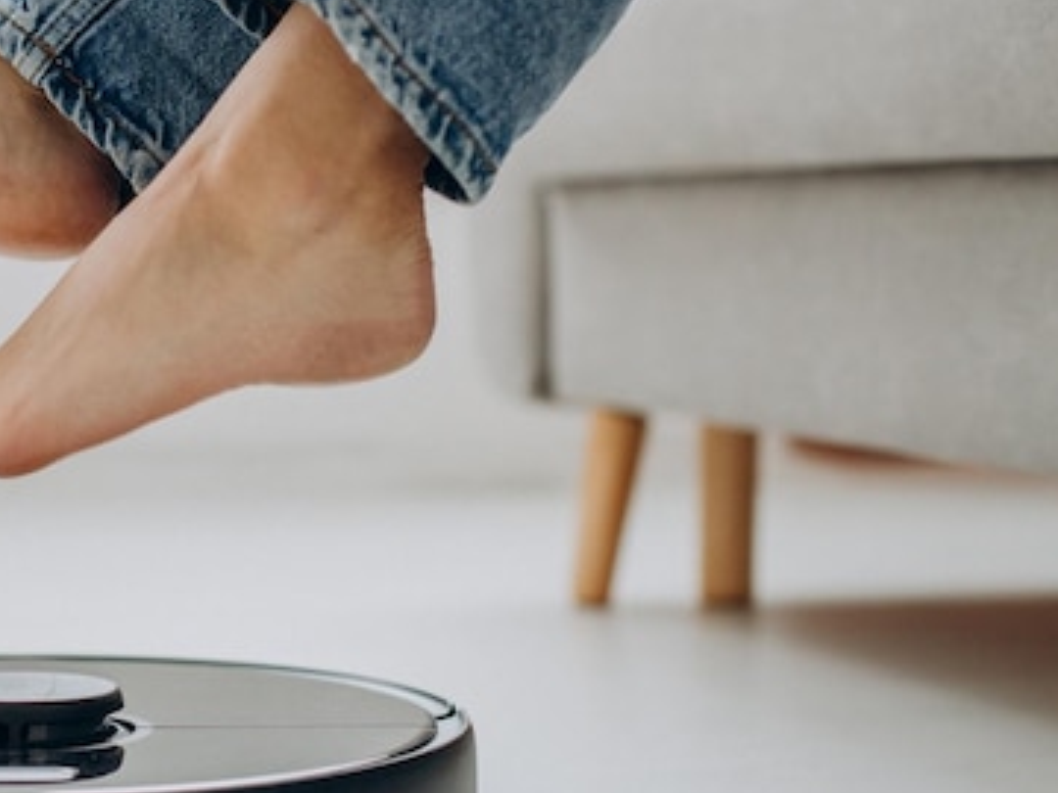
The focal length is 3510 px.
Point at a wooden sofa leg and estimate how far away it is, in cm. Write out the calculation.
Pixel: (606, 497)
Edge pixels: (589, 603), (618, 412)
Apparent size = sqrt((618 - 589)**2 + (603 - 412)**2) = 193 px
True size ~ 13.8 cm
Depth = focal length * true size / apparent size = 3510 * 13.8 / 193 = 251.0 cm
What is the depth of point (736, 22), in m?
2.097
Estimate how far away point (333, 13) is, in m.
1.387
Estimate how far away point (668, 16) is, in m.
2.180
